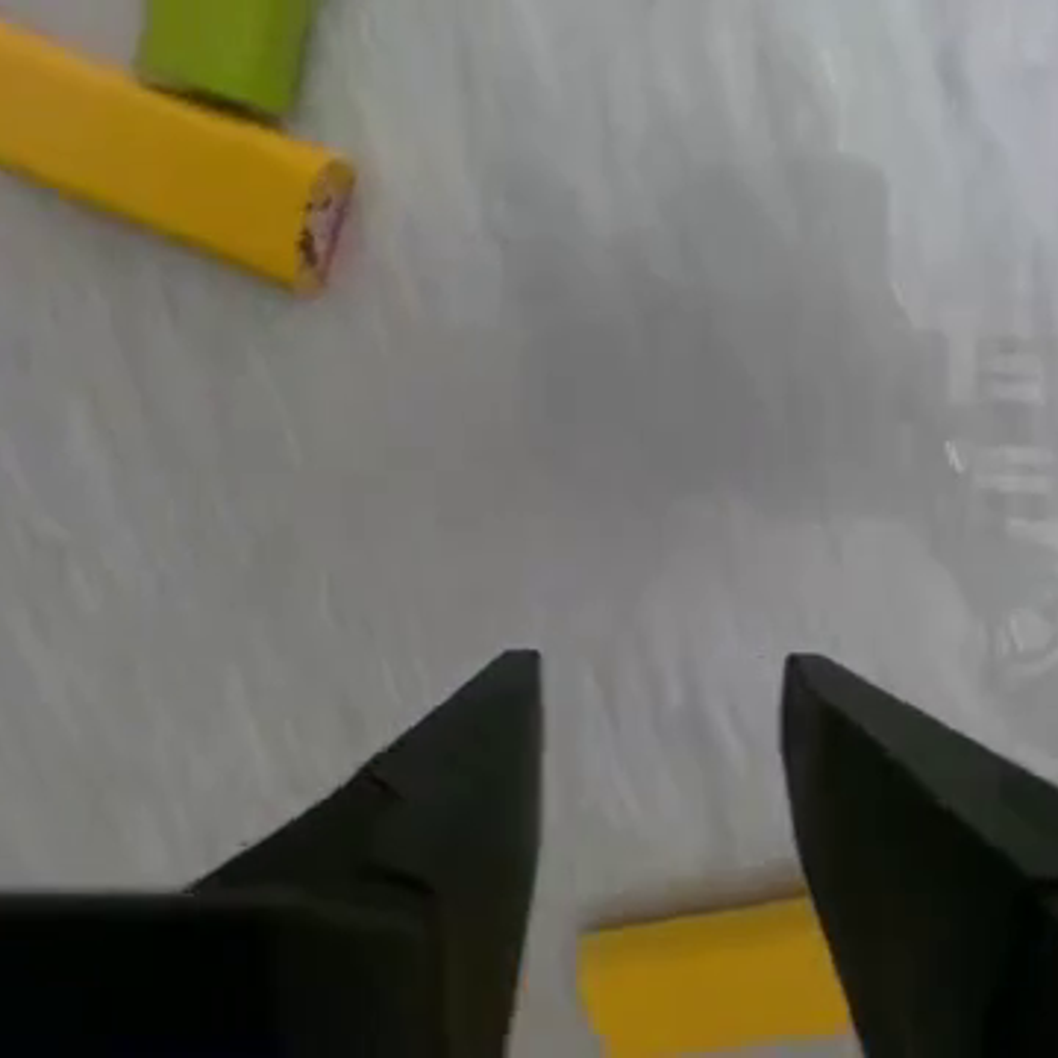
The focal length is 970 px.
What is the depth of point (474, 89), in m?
0.169
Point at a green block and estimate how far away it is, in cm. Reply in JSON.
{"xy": [218, 45], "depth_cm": 16.0}
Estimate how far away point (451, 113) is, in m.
0.171
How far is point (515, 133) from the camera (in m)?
0.169
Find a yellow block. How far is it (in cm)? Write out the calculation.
Location: (239, 189)
Edge pixels: (113, 208), (157, 96)
Size in the image = sqrt((157 - 113)^2 + (208 - 96)^2) = 120 px
Actual size ≈ 2.1 cm
Depth = focal length * actual size / size in the image = 970 * 2.1 / 120 = 17.0 cm
